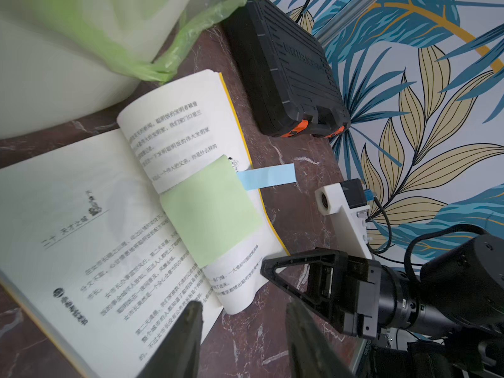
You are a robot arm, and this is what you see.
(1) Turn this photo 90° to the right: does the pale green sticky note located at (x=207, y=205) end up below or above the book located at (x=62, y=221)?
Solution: below
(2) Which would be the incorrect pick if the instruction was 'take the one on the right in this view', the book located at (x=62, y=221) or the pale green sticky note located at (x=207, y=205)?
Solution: the book
